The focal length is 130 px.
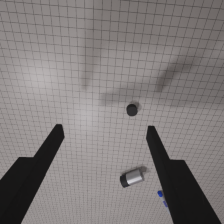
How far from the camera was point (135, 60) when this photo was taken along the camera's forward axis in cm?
19.7

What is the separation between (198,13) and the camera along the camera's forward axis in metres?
0.168

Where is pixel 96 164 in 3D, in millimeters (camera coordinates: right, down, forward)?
(-34, 119, 301)

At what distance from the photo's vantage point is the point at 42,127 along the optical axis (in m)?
0.259

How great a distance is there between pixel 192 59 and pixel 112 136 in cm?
18.7

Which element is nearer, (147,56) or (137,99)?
(147,56)

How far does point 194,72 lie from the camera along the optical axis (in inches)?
7.94

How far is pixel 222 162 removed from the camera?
0.285 metres

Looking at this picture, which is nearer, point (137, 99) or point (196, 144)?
point (137, 99)

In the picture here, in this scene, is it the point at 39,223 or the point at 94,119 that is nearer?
the point at 94,119

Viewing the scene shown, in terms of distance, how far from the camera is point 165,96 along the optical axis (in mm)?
221

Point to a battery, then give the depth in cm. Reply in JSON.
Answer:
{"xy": [132, 178], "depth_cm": 28.6}

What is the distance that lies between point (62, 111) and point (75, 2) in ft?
0.532

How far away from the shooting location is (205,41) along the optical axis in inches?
7.16

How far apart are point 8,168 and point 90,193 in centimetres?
21.3

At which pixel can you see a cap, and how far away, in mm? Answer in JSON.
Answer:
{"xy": [131, 110], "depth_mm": 221}

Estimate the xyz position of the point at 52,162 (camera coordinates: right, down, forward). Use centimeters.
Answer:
(-13.7, 11.7, 30.4)

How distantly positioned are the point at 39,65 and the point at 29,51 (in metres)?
0.023

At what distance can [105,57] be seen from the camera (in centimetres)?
19.6

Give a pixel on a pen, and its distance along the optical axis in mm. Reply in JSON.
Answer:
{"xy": [163, 201], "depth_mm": 340}
